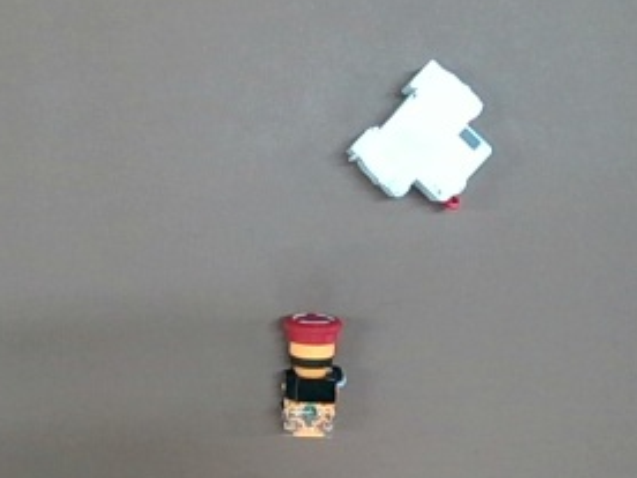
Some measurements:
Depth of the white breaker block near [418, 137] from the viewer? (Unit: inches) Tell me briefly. Along the camera's viewing axis, the white breaker block near [418, 137] is 21.2 inches out.
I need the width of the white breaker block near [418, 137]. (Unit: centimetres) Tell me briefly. The span of the white breaker block near [418, 137] from edge to edge is 7.8 centimetres.
